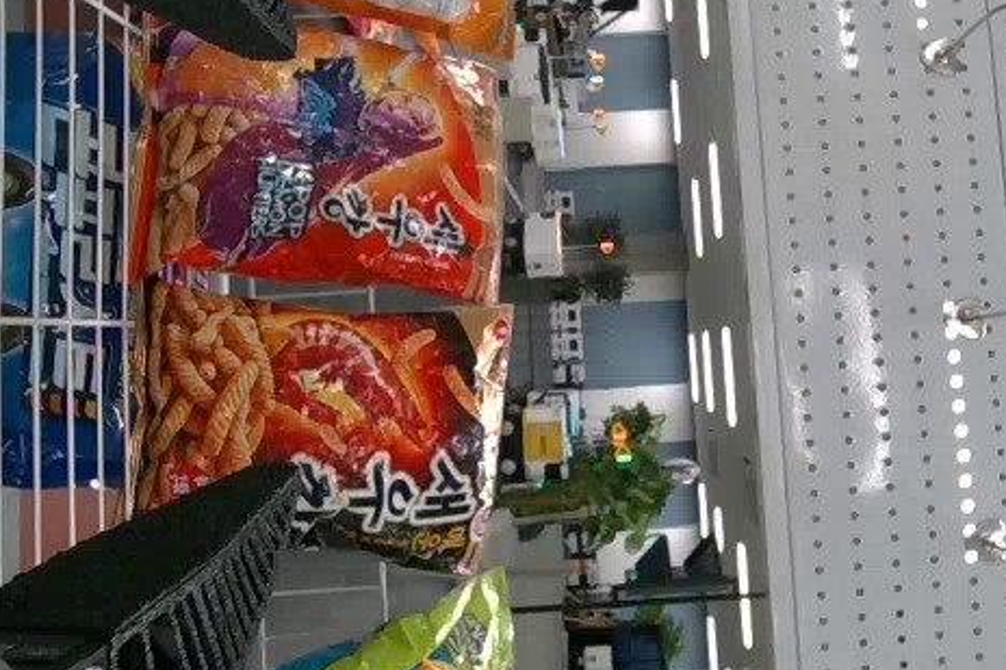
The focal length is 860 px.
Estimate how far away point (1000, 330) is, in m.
0.581
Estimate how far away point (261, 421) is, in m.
0.448
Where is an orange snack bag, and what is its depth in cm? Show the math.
Position in the image: (345, 163)
Endpoints: (148, 145), (496, 173)
Size in the image = √((496 - 148)² + (173 - 145)²) = 349 px
Actual size ≈ 19.5 cm
Depth = focal length × actual size / size in the image = 860 × 19.5 / 349 = 48.1 cm
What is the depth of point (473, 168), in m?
0.538
